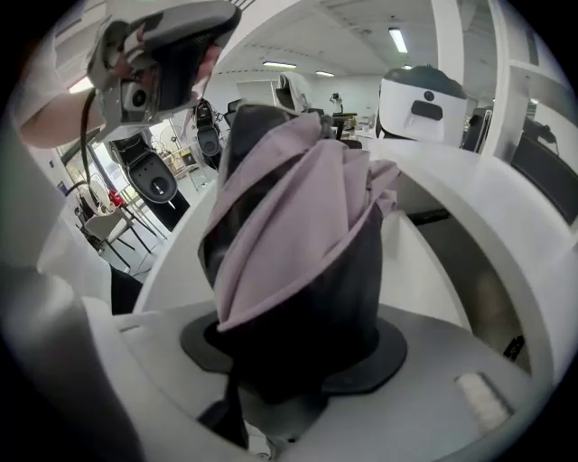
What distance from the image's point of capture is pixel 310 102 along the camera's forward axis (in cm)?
86.4

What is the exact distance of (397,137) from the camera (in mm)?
573

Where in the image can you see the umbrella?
(298, 226)
